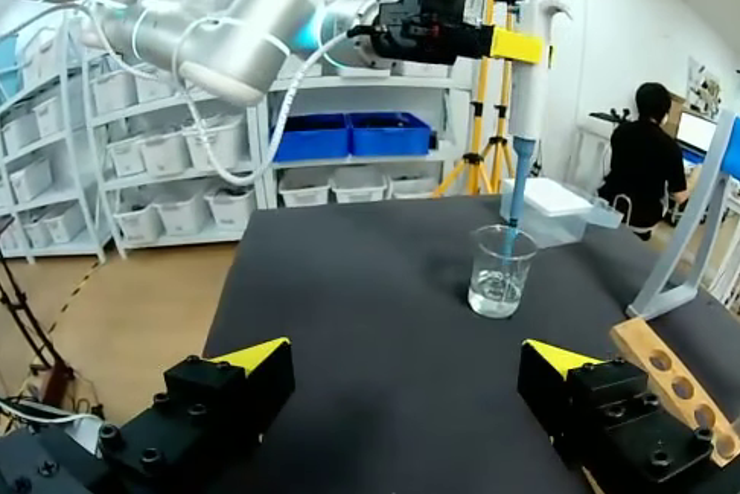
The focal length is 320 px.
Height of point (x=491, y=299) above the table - 2.3 centimeters
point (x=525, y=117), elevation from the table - 20.5 centimeters
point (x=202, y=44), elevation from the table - 28.0 centimeters
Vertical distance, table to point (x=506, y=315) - 0.0 centimeters
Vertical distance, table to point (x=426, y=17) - 28.6 centimeters
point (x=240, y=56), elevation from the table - 25.8 centimeters
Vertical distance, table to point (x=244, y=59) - 25.3 centimeters
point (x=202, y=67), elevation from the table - 25.3 centimeters
